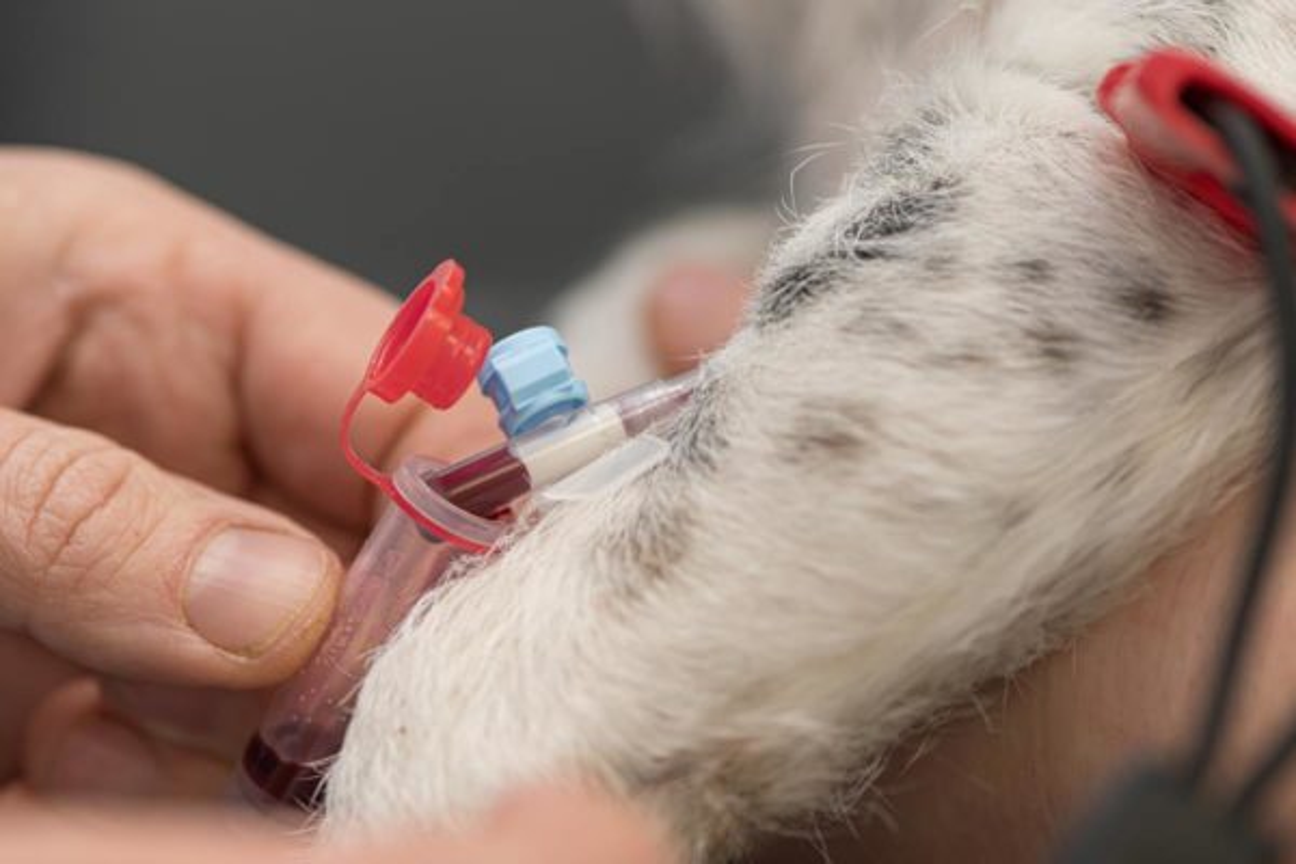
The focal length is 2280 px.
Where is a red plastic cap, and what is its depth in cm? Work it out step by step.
Position in the image: (422, 368)
Endpoints: (385, 493), (452, 262)
Span in the image = sqrt((452 - 385)^2 + (493 - 262)^2) = 241 px
Actual span: about 2.2 cm
Distance = focal length * actual span / span in the image = 2280 * 2.2 / 241 = 20.8 cm
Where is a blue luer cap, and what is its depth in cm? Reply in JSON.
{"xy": [530, 379], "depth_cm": 20.4}
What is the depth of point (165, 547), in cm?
22.7
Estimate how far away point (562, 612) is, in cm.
19.0
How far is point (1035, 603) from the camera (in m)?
0.183
